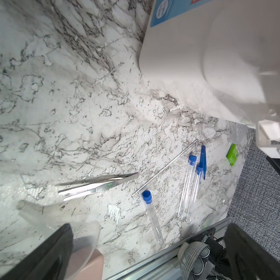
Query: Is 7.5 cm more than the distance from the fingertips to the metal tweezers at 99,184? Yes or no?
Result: No.
